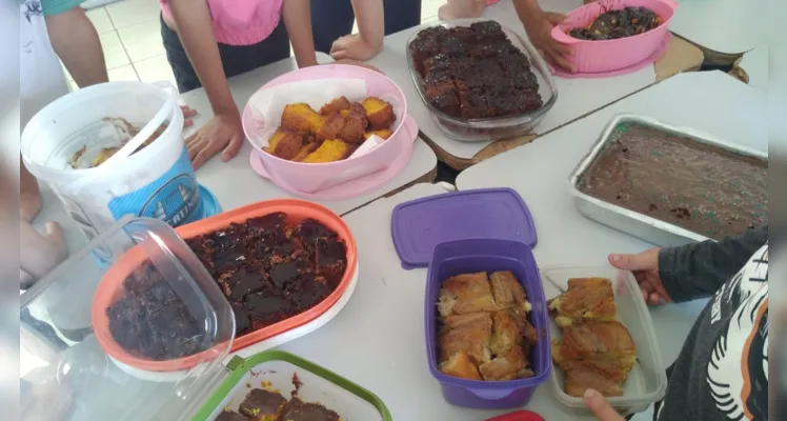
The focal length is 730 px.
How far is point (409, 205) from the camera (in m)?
1.07
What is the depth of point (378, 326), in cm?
92.6
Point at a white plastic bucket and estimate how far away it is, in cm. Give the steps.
Location: (120, 173)
Edge pixels: (29, 122), (198, 192)
Size in the image = sqrt((198 - 29)**2 + (192 - 122)**2) = 183 px
Real size ~ 23.4 cm
Depth = focal length * real size / size in the image = 730 * 23.4 / 183 = 93.3 cm
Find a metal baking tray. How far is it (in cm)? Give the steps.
Location: (633, 217)
Edge pixels: (581, 213), (764, 152)
Size in the image = sqrt((764 - 581)**2 + (213 - 152)**2) = 193 px
Real size ~ 26.2 cm
Depth = focal length * real size / size in the image = 730 * 26.2 / 193 = 99.1 cm
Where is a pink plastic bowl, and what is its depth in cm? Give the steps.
Location: (339, 167)
Edge pixels: (265, 169), (402, 94)
Size in the image = sqrt((402 - 265)**2 + (169 - 94)**2) = 156 px
Real size ~ 23.7 cm
Depth = focal length * real size / size in the image = 730 * 23.7 / 156 = 110.9 cm
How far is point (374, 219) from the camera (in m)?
1.07
